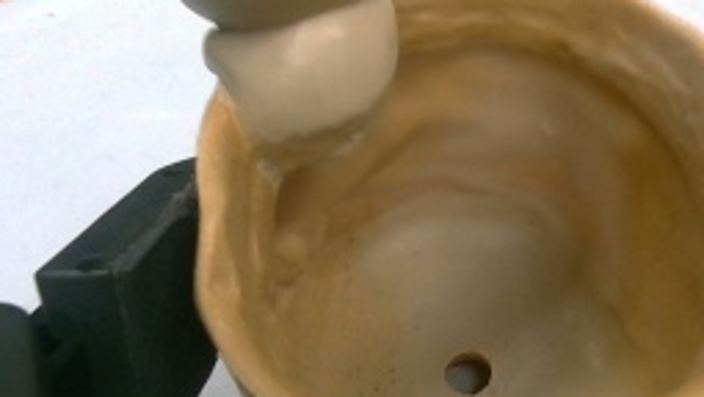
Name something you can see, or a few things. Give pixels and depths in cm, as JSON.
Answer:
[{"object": "pot", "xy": [498, 312], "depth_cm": 11.5}]

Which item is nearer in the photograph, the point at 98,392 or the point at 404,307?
the point at 98,392

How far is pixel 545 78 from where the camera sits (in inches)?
3.77

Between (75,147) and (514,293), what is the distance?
0.151 meters

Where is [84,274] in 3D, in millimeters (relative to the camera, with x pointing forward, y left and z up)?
(72, 30, -9)

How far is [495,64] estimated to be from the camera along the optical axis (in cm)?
9.7

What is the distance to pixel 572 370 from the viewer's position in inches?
4.09

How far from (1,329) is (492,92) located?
0.251 feet

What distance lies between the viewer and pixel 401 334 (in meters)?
0.115

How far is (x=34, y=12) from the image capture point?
26.4cm

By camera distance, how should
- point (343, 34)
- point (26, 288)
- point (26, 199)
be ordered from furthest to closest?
1. point (26, 199)
2. point (26, 288)
3. point (343, 34)

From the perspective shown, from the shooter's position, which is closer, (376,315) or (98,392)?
(98,392)

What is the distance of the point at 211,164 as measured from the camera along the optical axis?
3.14 inches

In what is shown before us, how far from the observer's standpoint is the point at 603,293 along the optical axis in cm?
10.5

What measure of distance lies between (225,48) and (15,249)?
0.428 feet

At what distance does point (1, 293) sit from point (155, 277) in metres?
0.111

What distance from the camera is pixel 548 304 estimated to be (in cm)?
11.3

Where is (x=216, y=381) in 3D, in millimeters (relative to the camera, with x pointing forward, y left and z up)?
(136, 29, -41)
